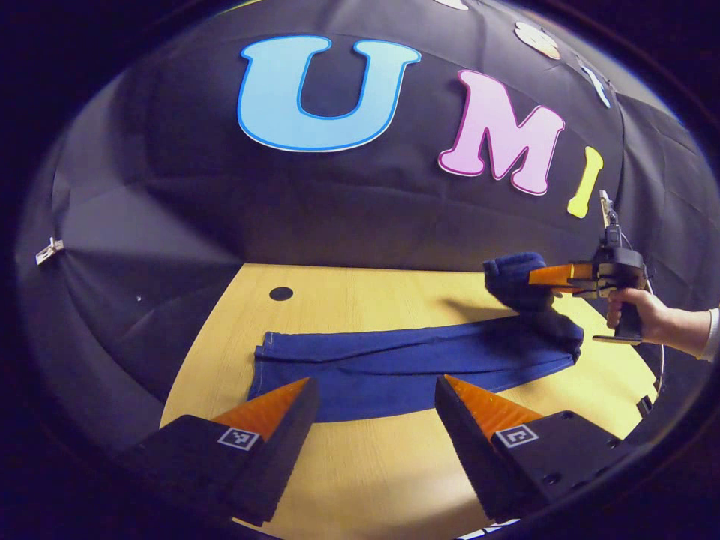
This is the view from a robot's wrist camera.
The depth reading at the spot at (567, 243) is 606 millimetres.
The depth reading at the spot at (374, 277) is 623 millimetres.
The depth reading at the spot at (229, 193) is 439 millimetres.
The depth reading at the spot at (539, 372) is 333 millimetres.
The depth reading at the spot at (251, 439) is 65 millimetres.
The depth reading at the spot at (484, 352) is 398 millimetres.
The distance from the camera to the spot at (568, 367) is 333 millimetres.
